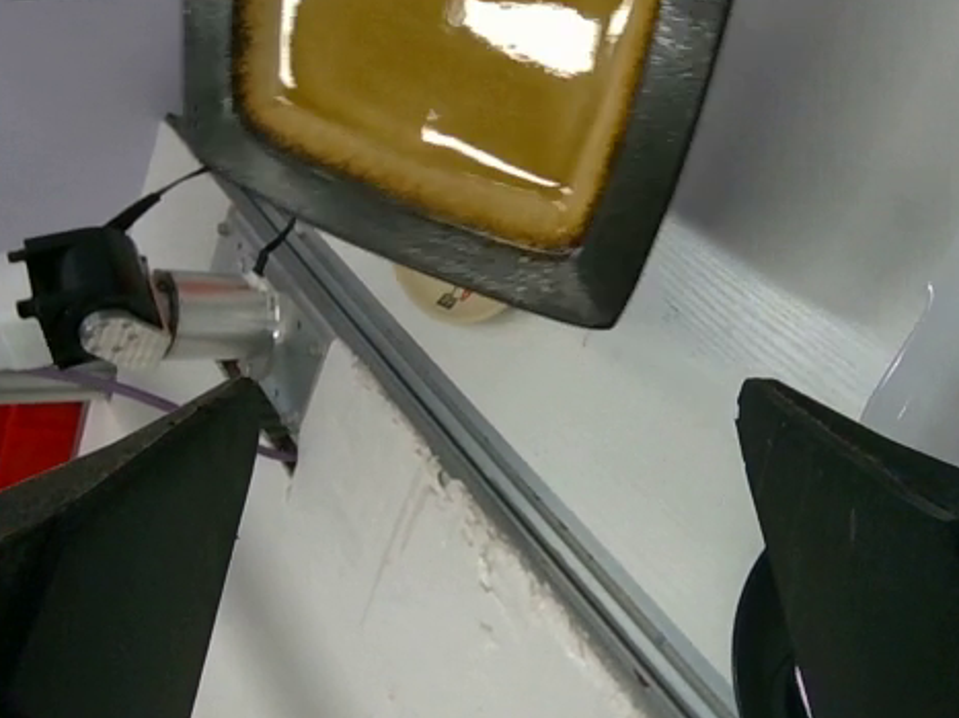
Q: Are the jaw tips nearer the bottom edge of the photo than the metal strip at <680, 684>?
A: No
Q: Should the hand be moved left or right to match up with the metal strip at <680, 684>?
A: Right
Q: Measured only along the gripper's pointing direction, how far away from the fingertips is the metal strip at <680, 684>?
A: 1.4 cm
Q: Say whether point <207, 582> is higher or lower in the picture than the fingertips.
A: Lower
